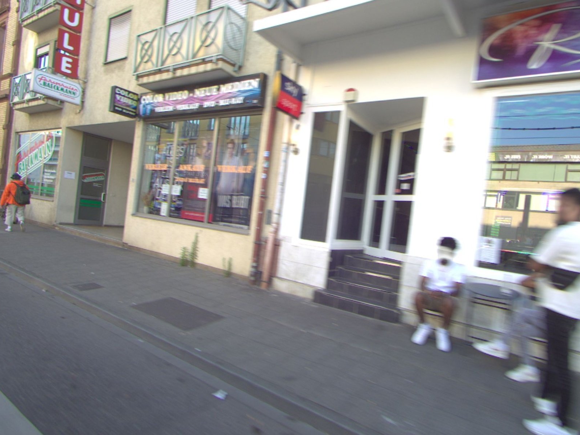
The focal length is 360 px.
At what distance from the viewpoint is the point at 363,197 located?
682 centimetres

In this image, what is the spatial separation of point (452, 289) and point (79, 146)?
41.0ft

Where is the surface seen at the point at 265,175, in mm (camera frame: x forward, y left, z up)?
(6491, 431, 712)

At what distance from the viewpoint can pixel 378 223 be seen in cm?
700

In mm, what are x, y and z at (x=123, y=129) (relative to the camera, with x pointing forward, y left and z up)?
(10972, 4892, 2497)

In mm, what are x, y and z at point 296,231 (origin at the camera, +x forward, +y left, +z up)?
(6175, -118, -227)

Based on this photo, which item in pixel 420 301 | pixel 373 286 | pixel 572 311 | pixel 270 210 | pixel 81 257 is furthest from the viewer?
pixel 81 257

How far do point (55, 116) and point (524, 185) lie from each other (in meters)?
14.5

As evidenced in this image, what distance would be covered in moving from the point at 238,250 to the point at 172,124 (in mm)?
3947

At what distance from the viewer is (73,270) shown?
7.07 m

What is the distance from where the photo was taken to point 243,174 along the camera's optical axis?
7.18 metres

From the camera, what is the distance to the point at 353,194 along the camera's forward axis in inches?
248

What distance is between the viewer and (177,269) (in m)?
7.65

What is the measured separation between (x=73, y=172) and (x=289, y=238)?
9491mm

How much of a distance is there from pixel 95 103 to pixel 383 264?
9475 millimetres

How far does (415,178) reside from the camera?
584cm

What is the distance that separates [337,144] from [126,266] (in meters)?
5.03

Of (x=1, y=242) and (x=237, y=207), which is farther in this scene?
(x=1, y=242)

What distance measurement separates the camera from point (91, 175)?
12.8 meters

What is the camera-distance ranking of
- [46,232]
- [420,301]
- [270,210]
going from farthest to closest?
1. [46,232]
2. [270,210]
3. [420,301]

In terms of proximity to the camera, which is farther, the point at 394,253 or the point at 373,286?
the point at 394,253

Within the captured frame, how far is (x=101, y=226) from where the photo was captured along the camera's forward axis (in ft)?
42.9

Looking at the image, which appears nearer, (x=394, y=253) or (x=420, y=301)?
(x=420, y=301)
